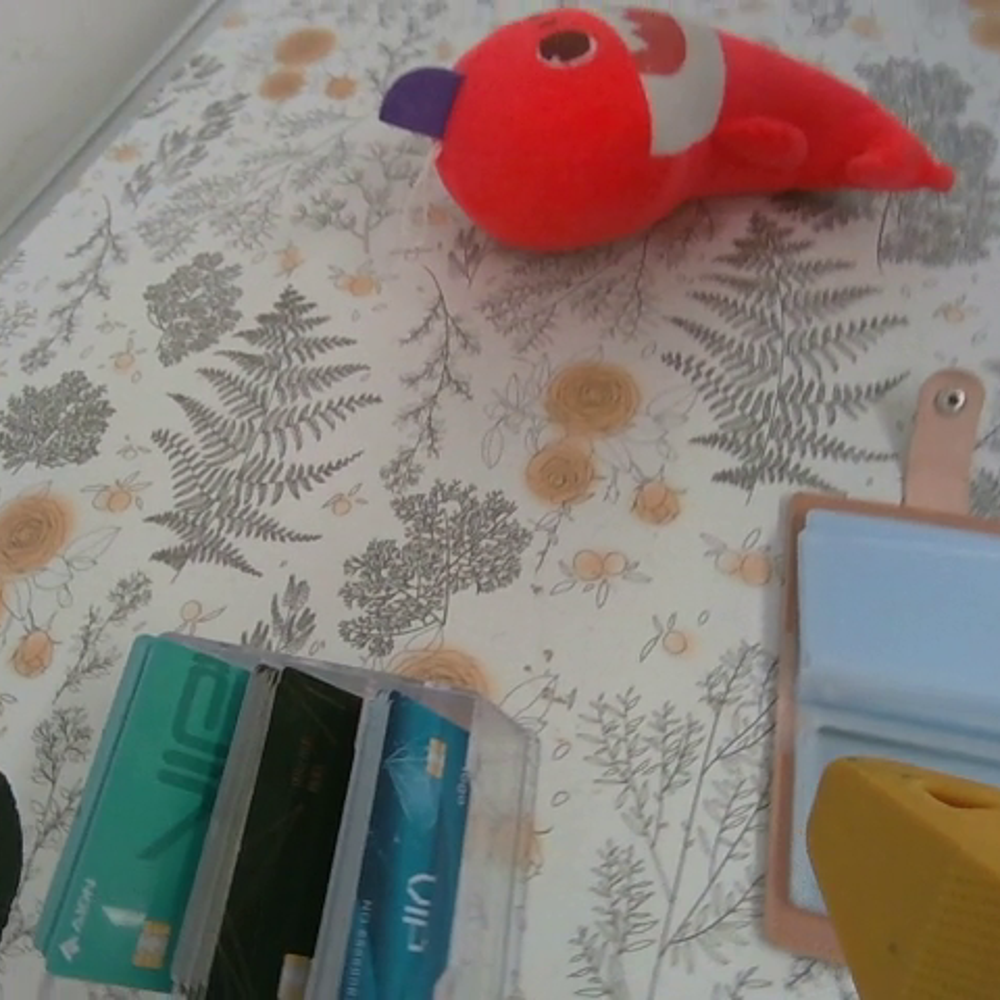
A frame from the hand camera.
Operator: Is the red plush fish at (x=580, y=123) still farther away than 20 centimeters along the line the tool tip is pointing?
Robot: Yes
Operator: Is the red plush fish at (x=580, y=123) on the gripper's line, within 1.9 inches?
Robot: No
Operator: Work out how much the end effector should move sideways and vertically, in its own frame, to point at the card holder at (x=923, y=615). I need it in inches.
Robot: 7 inches right, then 3 inches down
